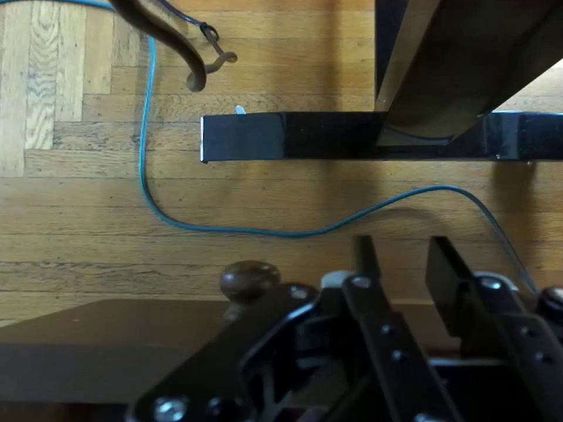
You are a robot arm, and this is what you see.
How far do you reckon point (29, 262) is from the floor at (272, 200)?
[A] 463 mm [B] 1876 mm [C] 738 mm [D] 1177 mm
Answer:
[A]
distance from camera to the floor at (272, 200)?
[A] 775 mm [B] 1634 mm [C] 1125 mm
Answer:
[A]
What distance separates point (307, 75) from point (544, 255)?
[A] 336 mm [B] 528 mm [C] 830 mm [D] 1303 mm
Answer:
[B]
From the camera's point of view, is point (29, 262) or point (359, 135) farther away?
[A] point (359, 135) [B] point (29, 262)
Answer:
[B]
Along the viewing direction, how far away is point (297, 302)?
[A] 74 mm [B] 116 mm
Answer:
[B]
